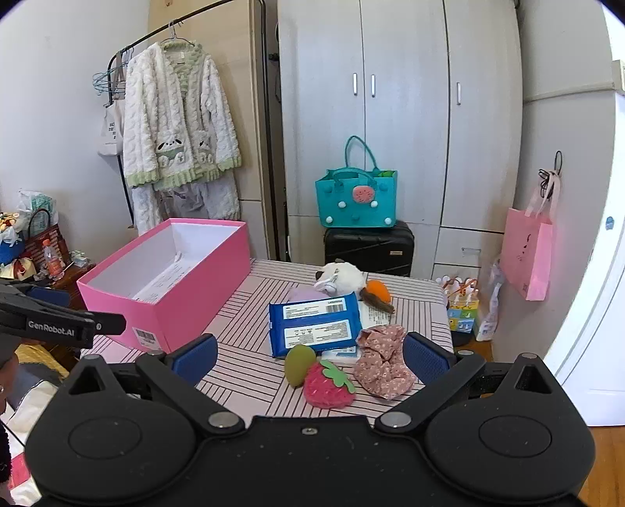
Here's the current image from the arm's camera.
distance from the strawberry at pixel (329, 385) to point (467, 145) is roughly 45.1 inches
In camera coordinates, point (467, 145) has a depth of 39.6 inches.
Comparing the strawberry at pixel (329, 385) with point (233, 27), the object at greater depth is point (233, 27).
Of the pair point (261, 58) and point (172, 55), the one farther out is point (261, 58).
The nearer to the camera, of point (454, 126) and point (241, 68), is point (454, 126).
Measured in 3D, the distance from point (172, 55) to point (158, 220) is 28.5 inches.
The z-distance from the camera to point (158, 220) is 43.1 inches.
A straight line from point (261, 58) to point (454, 126) would be 38.2 inches long.
